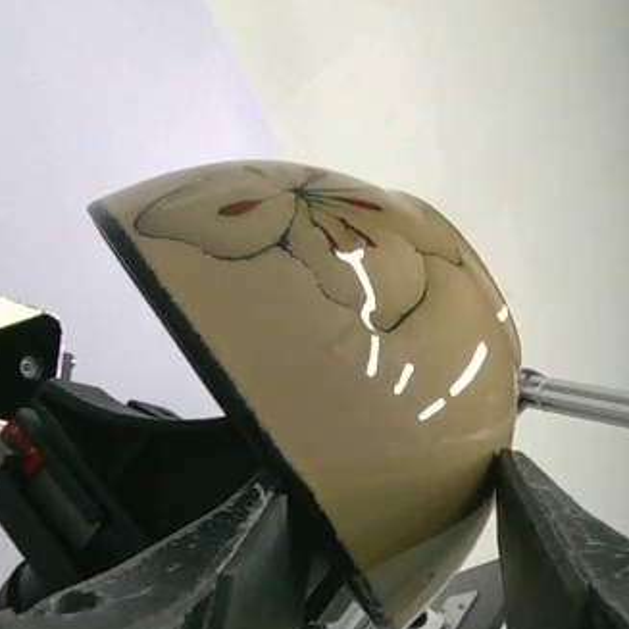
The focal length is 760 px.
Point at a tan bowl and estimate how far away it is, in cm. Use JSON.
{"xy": [331, 308], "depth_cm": 12.0}
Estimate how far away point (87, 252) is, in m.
0.595
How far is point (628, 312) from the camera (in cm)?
156.4
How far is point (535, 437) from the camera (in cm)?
131.3
